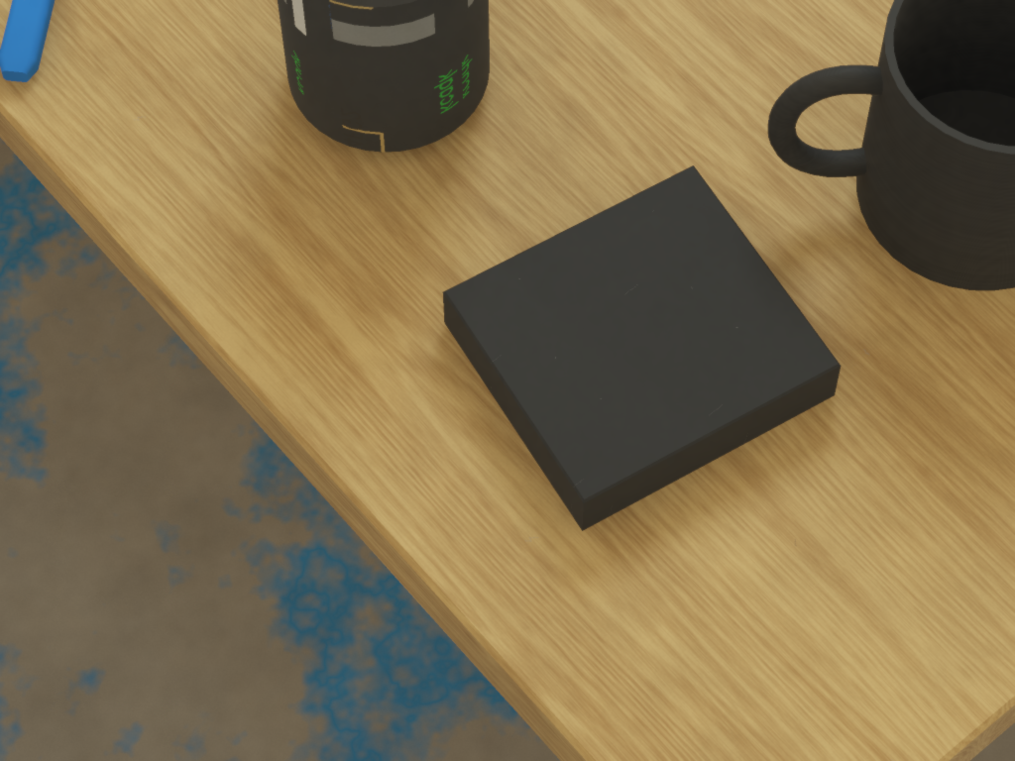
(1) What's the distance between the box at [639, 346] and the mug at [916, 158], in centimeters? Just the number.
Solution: 11.4
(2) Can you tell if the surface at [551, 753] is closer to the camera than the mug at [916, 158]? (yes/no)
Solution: no
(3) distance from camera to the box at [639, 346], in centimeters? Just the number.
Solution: 94.7
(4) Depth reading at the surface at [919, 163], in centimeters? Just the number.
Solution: 93.3
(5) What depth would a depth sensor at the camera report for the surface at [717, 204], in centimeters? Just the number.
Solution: 97.4
